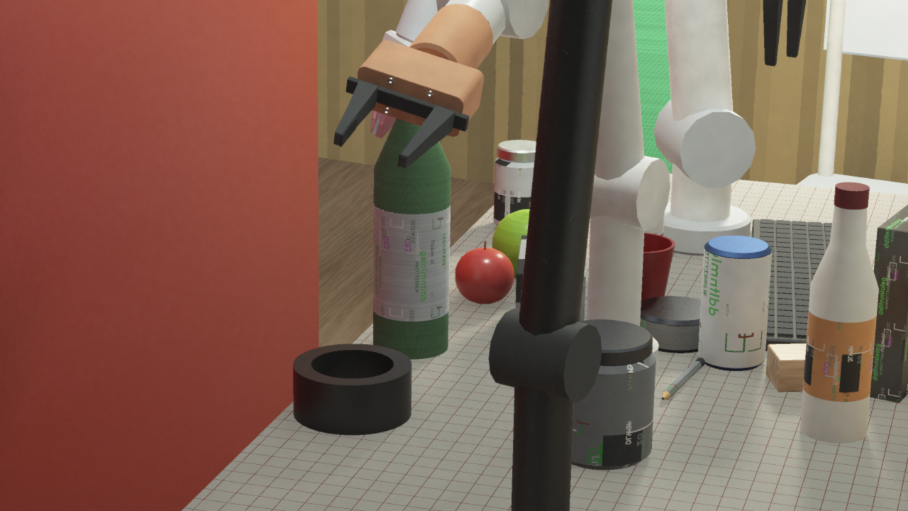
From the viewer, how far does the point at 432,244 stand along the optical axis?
6.425 feet

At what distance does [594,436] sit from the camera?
5.642 feet

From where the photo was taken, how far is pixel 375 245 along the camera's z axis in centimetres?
197.7

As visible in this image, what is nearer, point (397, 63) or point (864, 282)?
point (397, 63)

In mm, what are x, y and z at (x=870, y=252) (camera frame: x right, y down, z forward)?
(491, -4, 2358)

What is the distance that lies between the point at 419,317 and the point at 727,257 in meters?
0.307

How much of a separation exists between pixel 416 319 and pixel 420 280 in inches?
1.60

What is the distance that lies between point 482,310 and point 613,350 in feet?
1.466

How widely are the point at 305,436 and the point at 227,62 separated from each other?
80.8 centimetres

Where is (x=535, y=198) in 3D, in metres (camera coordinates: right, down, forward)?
(0.058, -0.041, 1.426)

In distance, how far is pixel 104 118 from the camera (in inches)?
85.26

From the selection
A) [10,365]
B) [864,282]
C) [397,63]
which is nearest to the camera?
[397,63]

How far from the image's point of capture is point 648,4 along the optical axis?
3.442m

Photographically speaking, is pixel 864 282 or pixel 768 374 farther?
pixel 768 374

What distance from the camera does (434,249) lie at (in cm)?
196.2

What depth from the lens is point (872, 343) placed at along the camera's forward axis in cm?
178.6

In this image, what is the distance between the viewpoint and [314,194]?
2839 millimetres
